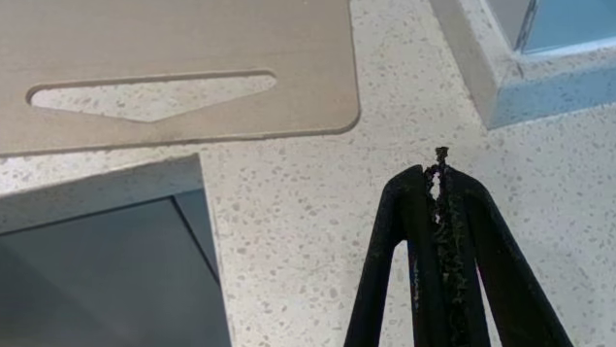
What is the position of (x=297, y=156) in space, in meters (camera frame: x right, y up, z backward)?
(-0.004, 0.008, -0.314)

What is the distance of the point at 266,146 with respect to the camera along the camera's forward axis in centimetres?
31.9

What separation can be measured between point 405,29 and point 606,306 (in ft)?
0.63

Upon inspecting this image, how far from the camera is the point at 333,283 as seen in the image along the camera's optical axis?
0.28 m

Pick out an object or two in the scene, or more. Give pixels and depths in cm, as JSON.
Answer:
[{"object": "bench", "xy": [603, 247], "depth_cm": 28.1}]

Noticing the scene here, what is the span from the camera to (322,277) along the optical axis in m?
0.28

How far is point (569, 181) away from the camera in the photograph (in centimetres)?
30.5

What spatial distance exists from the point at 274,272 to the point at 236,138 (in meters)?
0.07

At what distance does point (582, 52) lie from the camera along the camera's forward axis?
1.026ft

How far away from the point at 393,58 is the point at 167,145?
132 mm

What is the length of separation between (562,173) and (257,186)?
154 mm

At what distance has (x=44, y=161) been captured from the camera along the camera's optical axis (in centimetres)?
32.4

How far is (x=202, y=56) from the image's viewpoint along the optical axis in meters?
0.35

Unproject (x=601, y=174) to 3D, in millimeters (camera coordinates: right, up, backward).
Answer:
(151, 0, -306)

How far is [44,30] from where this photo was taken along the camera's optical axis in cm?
37.1
